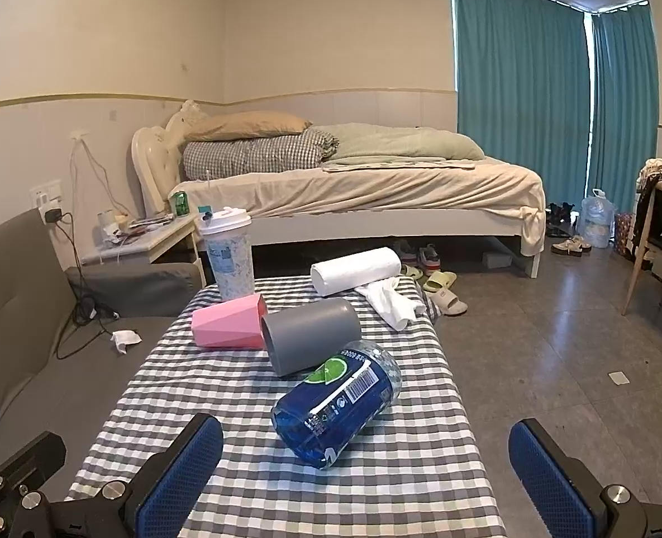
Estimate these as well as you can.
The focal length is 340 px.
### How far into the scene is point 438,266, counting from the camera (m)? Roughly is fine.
1.8

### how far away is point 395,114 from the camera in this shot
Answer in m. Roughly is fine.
2.9

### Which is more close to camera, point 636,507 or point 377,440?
point 636,507

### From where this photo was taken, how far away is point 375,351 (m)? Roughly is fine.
0.3

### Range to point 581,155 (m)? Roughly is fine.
2.8

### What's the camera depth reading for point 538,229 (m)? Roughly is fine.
1.6

